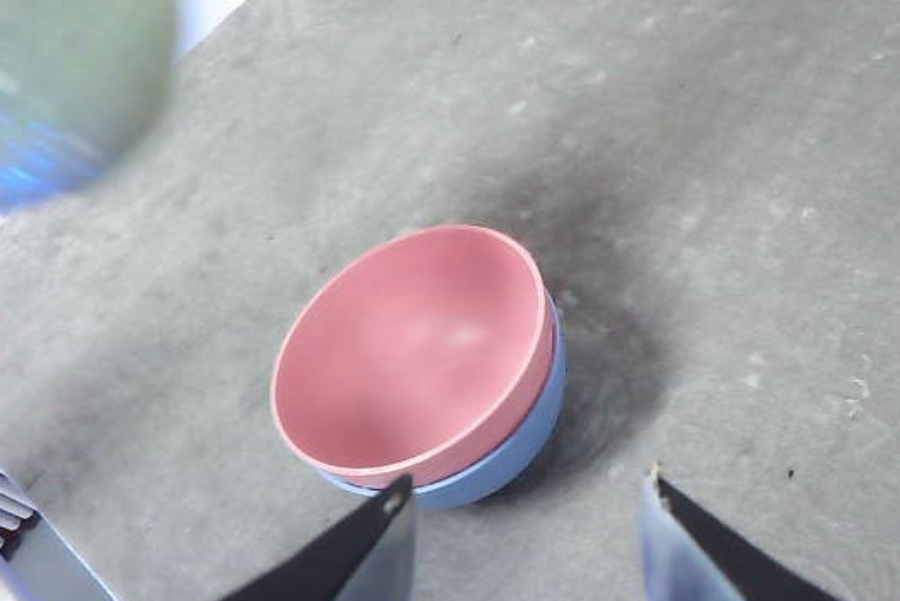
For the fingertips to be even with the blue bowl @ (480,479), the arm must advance 18.1 cm.
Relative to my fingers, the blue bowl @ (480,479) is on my left.
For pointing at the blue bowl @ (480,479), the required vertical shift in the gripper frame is down.
